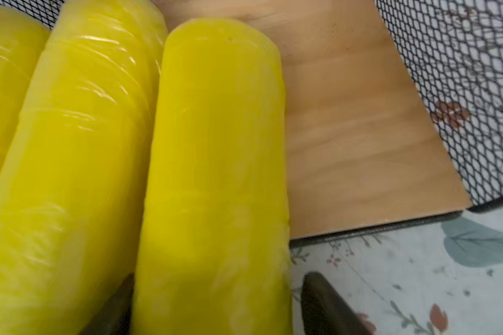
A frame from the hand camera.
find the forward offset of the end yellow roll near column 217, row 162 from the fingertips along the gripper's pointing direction Approx. 0.7 centimetres
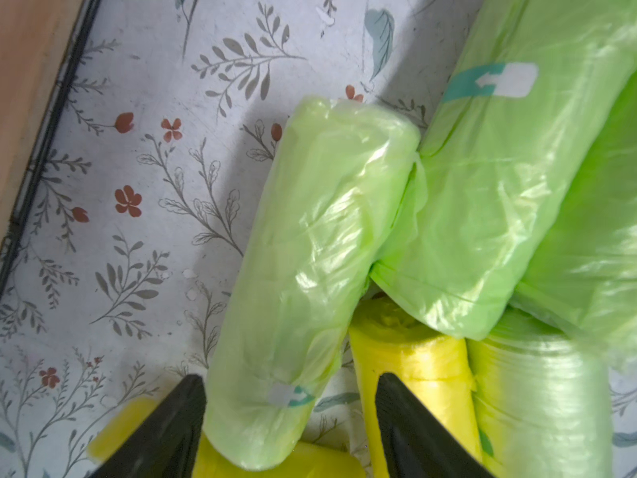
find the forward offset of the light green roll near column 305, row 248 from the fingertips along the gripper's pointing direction Approx. 2.0 centimetres
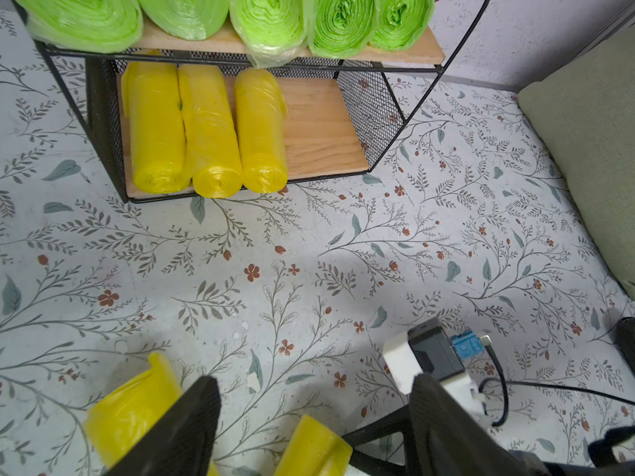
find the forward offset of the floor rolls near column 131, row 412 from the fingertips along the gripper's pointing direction Approx. 5.2 centimetres
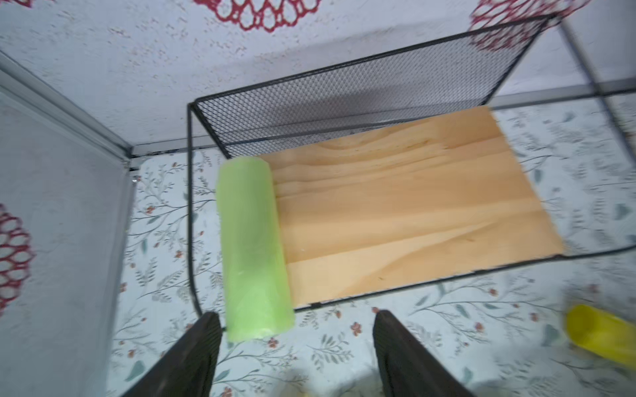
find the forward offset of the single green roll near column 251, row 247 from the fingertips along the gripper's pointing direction Approx. 7.5 centimetres
